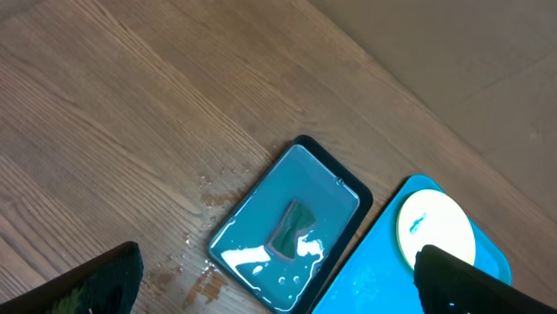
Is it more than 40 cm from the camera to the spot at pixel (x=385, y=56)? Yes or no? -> Yes
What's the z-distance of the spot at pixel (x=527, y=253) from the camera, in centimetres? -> 64.2 cm
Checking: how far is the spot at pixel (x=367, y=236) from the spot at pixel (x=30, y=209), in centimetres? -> 54.0 cm
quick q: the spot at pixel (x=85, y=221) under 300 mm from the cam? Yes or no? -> No
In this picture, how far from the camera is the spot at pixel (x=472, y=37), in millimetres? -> 531 mm
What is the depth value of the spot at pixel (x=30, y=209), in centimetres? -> 39.6 cm
